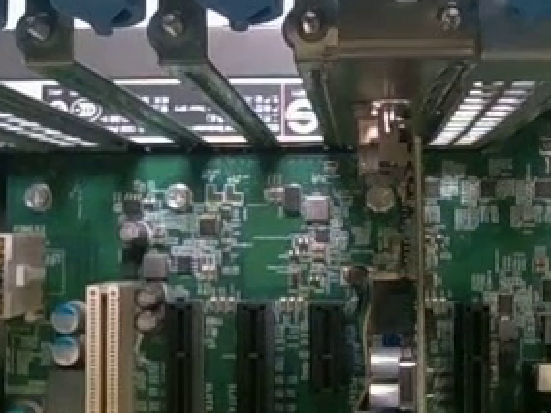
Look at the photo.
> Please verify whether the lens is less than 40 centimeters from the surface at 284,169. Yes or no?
yes
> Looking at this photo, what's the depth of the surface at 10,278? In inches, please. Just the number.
8.1
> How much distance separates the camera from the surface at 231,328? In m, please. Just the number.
0.222
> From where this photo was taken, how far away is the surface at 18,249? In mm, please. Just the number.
212
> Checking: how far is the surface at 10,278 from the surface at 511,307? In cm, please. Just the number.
13.7
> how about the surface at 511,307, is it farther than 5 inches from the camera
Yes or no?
yes
